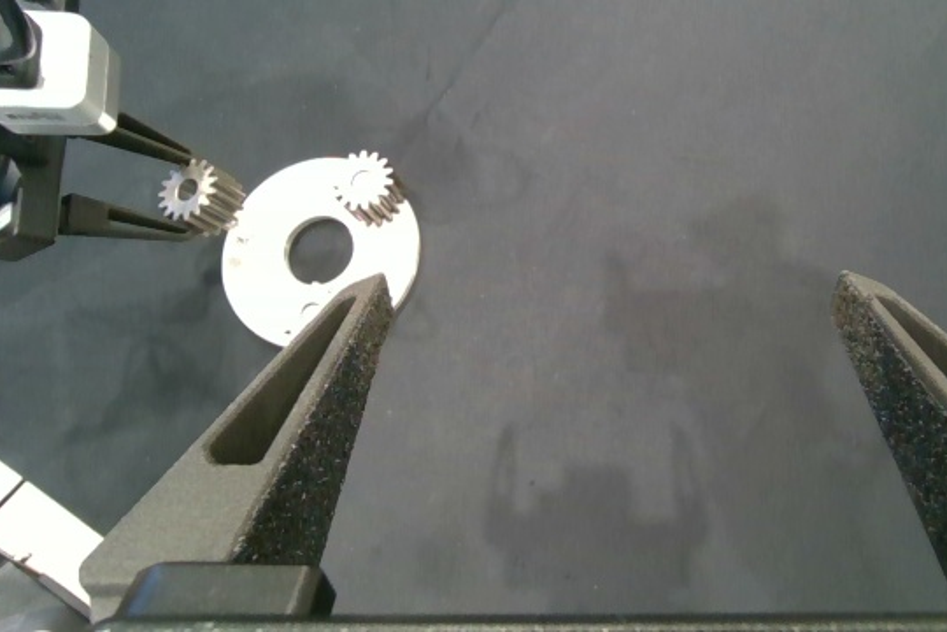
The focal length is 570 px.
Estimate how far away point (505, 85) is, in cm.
42.0
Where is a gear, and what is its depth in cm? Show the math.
Position in the image: (202, 195)
Edges: (188, 225), (216, 168)
Size in the image = √((216 − 188)² + (225 − 168)²) = 64 px
Physical size ≈ 4.0 cm
Distance = focal length × physical size ÷ size in the image = 570 × 4.0 ÷ 64 = 35.6 cm
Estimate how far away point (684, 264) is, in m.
0.380
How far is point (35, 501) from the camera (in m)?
0.401
